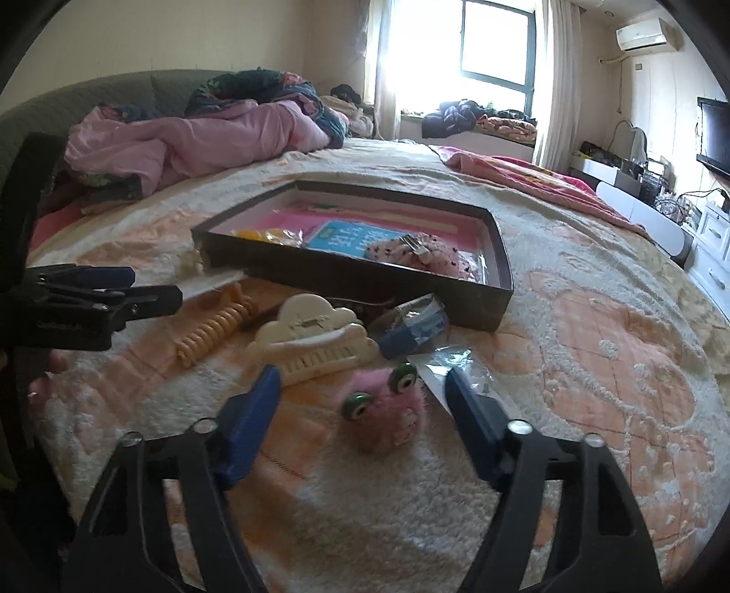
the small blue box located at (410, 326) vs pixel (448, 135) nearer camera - the small blue box located at (410, 326)
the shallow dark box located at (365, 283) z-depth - 209 millimeters
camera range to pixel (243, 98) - 1011 millimeters
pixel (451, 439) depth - 119 millimeters
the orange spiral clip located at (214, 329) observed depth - 166 millimeters
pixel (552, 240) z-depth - 383 millimeters
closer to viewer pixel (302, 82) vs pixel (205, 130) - pixel (205, 130)
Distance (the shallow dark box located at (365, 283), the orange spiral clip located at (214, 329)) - 113 millimeters
